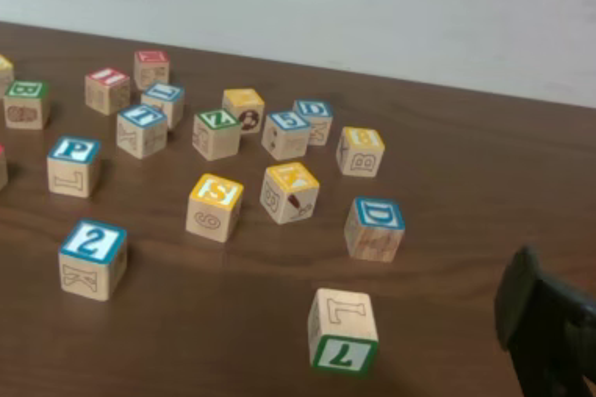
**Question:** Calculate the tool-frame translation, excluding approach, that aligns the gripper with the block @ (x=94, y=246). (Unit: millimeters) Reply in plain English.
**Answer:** The alignment correction needed for the block @ (x=94, y=246) in the gripper's frame is 81 millimeters to the left and 104 millimeters down.

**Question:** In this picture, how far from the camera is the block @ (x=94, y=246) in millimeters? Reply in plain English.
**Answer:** Looks like 284 millimeters.

